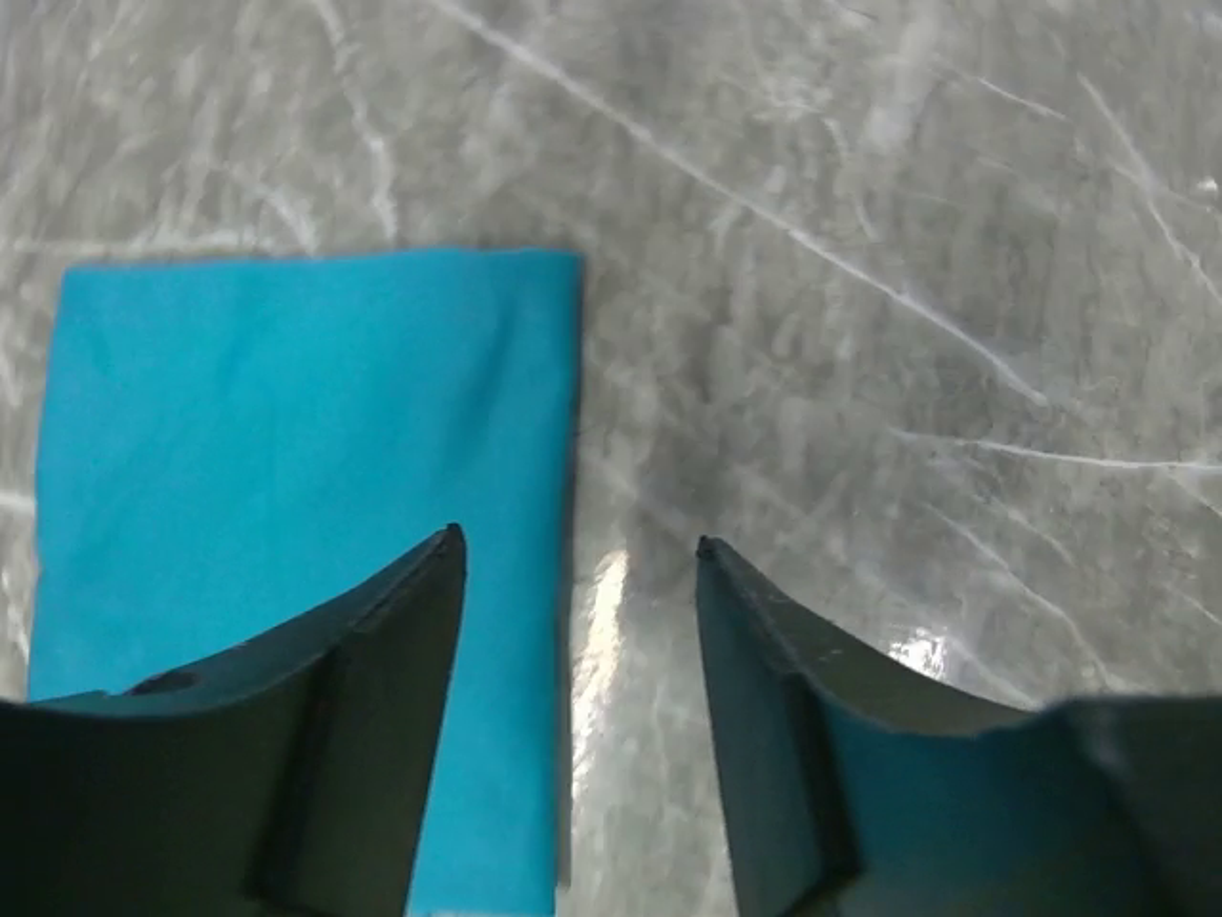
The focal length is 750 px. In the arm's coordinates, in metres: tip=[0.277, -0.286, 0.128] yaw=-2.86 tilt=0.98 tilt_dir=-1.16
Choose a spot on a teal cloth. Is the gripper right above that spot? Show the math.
Teal cloth: pixel (264, 425)
Spot straight below the gripper: (655, 544)
Gap right in the picture ≈ -0.142 m
Gap up in the picture ≈ 0.042 m
Picture right, in the arm's axes = (cos(yaw), sin(yaw)) = (cos(-2.86), sin(-2.86)) = (-0.961, -0.278)
Picture up, in the arm's axes = (-sin(yaw), cos(yaw)) = (0.278, -0.961)
Move = gap right × picture right + gap up × picture up = -0.142 × (-0.961, -0.278) + 0.042 × (0.278, -0.961) = (0.148, -0.001) m
New position = tip + move = (0.277, -0.286) + (0.148, -0.001) = (0.425, -0.287) m
Distance to move = √(0.148² + (-0.001)²) = 0.148 m
Lined up (within 0.02 m)? 0.148 ≥ 0.02, so no
